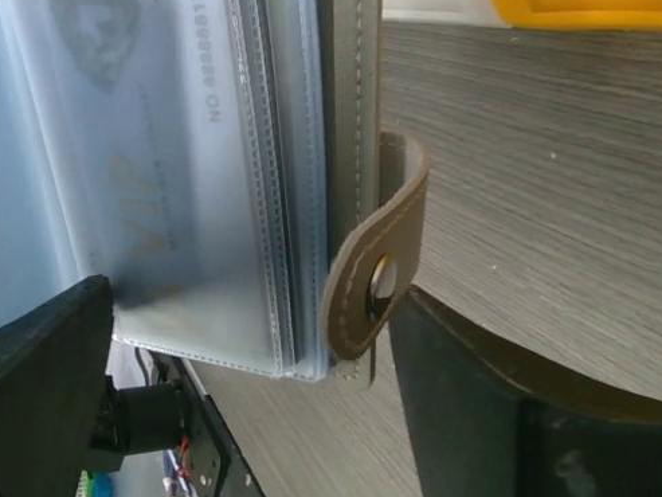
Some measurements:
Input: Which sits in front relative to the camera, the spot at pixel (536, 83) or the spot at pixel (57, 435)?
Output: spot at pixel (57, 435)
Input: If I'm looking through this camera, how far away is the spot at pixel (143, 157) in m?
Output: 0.119
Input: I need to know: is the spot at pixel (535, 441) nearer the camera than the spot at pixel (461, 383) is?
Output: yes
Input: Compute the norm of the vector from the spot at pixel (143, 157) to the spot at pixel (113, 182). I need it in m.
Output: 0.011
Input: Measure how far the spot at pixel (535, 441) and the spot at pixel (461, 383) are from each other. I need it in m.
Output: 0.026
